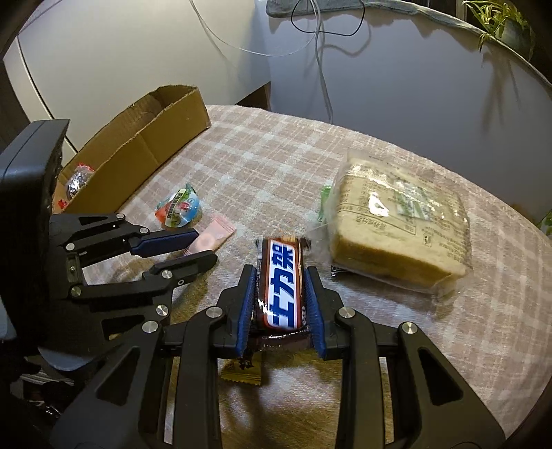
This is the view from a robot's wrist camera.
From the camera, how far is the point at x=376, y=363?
Around 50 mm

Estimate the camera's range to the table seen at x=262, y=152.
Around 225 mm

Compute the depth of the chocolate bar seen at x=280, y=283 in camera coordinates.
Around 110 mm

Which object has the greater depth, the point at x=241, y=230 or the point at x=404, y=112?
The point at x=404, y=112

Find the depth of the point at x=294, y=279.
Around 113 mm

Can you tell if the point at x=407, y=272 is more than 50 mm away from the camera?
Yes

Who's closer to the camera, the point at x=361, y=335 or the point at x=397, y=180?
The point at x=361, y=335

